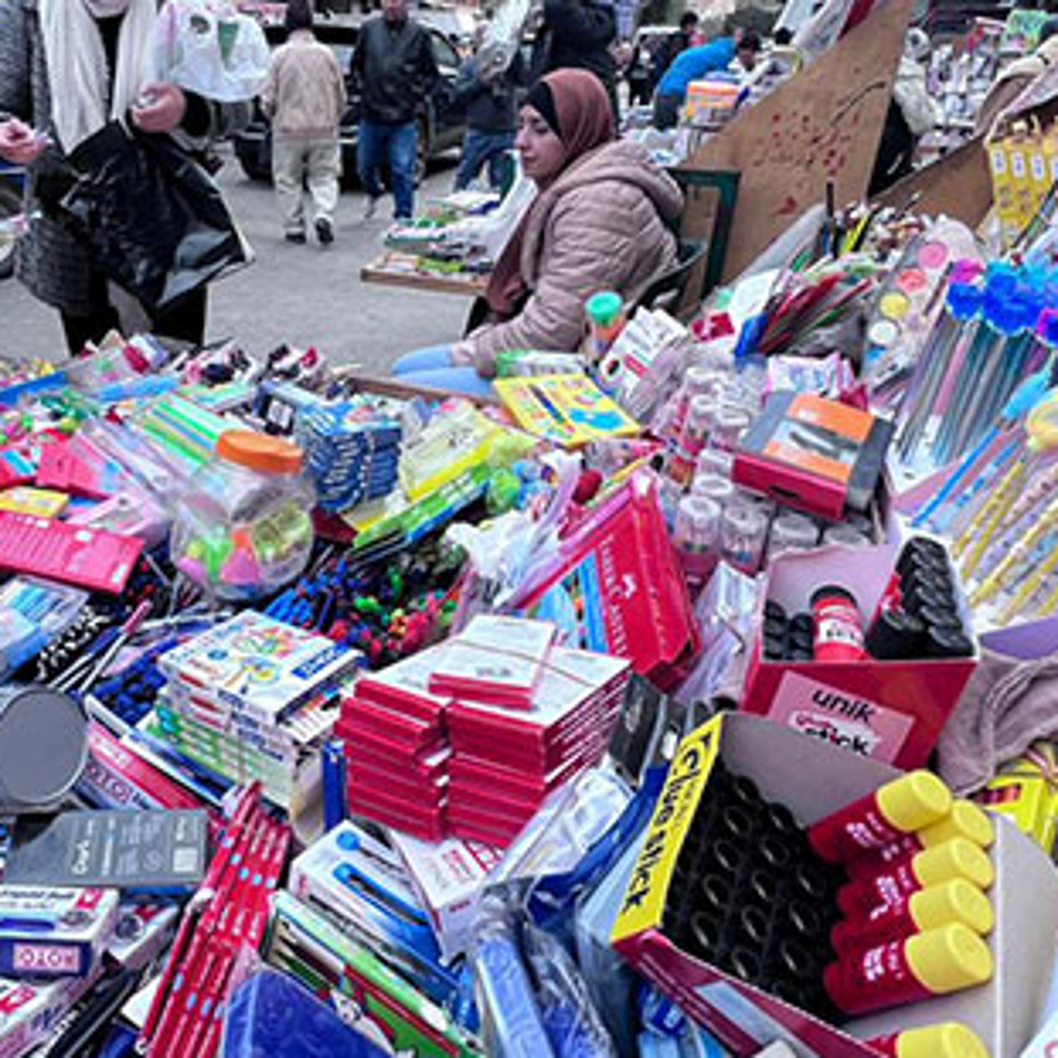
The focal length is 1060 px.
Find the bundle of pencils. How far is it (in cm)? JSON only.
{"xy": [216, 947], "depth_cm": 56.1}
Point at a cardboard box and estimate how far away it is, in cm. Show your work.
Pixel: (794, 1025)
Endpoints: (654, 814), (1018, 1049)
Size in pixels = sqrt((1018 - 654)^2 + (1049 - 814)^2) = 433 px
True size ≈ 18.9 cm
Distance = focal length * true size / size in pixels = 1060 * 18.9 / 433 = 46.3 cm
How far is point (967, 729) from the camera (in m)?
0.60
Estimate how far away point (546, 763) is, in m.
0.61
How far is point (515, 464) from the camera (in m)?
1.00
